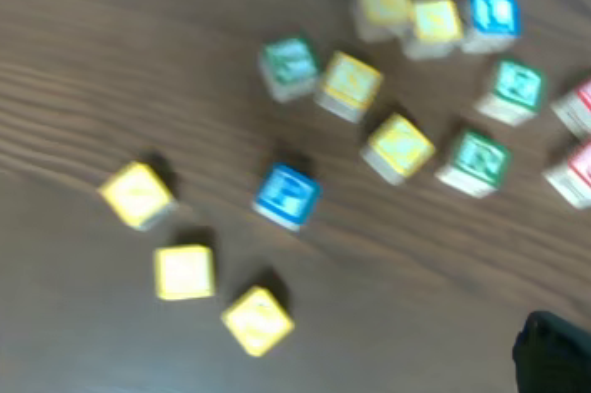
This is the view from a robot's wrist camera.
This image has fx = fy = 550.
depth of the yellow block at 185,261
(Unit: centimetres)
It's 33.1 centimetres away.
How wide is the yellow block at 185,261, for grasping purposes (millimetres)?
The yellow block at 185,261: about 34 millimetres.
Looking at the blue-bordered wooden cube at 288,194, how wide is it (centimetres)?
Looks like 3.6 centimetres.
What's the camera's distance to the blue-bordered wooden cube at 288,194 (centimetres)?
It's roughly 34.3 centimetres from the lens.
